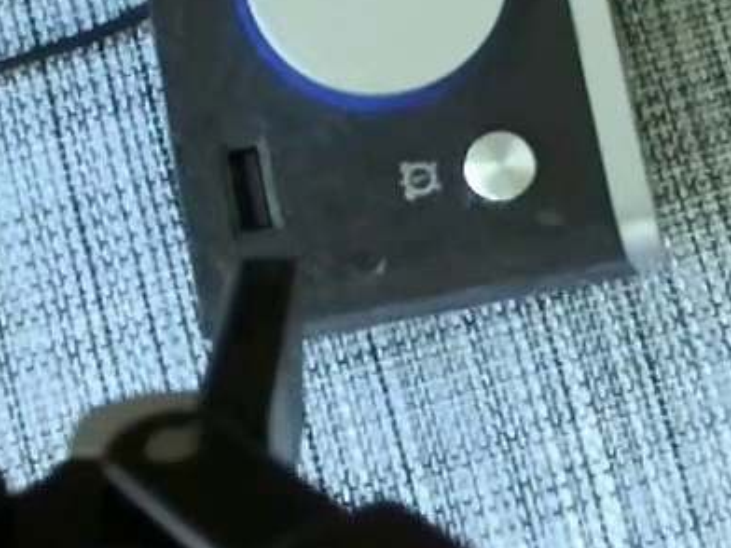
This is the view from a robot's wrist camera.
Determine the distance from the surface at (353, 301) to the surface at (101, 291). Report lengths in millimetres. 79 millimetres
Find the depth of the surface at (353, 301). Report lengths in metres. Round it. 0.20 metres
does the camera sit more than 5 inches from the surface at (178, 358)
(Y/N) Y
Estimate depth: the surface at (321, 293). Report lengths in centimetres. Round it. 20 centimetres
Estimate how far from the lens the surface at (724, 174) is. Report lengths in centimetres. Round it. 27 centimetres
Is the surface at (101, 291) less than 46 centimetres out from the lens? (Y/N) Y
